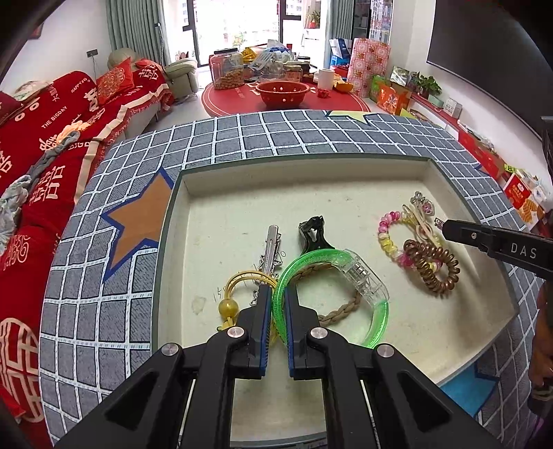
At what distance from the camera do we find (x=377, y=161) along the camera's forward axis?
0.202 metres

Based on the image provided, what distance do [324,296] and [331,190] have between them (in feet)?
0.368

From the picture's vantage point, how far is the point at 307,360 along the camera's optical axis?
67 mm

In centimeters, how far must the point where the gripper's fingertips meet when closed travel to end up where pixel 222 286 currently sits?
4.5

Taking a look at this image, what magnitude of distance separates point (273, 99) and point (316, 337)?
0.685m

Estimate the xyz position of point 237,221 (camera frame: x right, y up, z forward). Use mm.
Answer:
(-37, 14, 185)

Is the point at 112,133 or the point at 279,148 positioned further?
the point at 112,133

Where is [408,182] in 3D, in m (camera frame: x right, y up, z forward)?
(0.159, 0.067, 0.222)

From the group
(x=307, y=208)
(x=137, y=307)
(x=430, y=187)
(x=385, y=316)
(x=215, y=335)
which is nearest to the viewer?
(x=215, y=335)

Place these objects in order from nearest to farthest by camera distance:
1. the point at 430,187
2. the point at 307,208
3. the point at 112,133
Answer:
the point at 307,208
the point at 430,187
the point at 112,133

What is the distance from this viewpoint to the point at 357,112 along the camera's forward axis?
0.352 m

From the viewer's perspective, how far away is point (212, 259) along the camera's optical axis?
0.164 metres

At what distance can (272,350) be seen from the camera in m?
0.123

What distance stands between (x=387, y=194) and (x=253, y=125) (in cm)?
22.8

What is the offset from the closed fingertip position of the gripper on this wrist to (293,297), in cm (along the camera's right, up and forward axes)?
(0.8, 0.3, -2.2)

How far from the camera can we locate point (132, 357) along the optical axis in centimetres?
11.4

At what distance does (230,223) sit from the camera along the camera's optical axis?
184 mm

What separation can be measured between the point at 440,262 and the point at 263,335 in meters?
0.161

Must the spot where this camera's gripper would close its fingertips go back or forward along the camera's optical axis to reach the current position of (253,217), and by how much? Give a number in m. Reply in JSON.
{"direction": "forward", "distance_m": 0.056}

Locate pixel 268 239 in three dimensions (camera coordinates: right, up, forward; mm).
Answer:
(-8, -3, 164)

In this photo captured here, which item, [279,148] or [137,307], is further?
[279,148]

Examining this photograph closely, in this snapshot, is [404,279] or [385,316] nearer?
[385,316]

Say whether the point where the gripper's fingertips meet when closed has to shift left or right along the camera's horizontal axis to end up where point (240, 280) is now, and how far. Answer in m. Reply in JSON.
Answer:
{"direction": "left", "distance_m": 0.026}

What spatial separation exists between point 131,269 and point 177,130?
267 mm

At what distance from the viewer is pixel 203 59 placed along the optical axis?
2952 mm

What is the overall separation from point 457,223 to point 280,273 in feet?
0.523

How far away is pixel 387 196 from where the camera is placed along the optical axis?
0.675 ft
